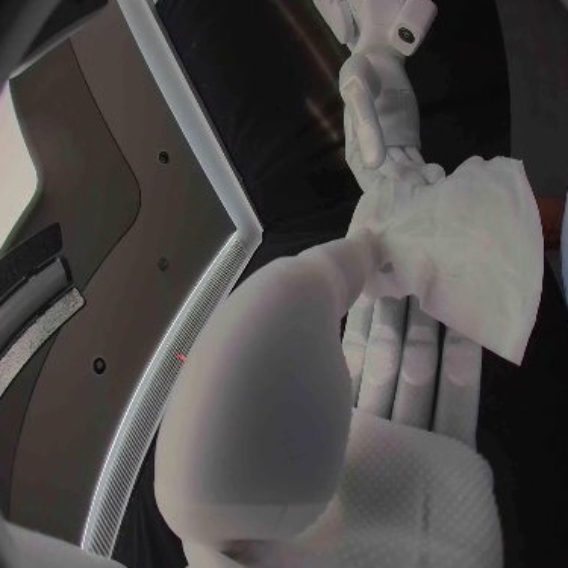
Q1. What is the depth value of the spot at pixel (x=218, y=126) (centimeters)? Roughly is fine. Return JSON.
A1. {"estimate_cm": 132}

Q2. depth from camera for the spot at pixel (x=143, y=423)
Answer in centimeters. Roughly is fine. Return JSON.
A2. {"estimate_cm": 93}

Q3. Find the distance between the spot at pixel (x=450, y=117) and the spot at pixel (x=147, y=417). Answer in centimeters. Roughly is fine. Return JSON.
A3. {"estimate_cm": 195}

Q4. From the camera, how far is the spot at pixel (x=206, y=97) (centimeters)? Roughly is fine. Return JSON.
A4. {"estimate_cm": 121}

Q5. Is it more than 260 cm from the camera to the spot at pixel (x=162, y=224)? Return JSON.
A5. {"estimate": false}

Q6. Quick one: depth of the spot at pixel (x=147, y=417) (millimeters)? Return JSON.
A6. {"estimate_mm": 956}

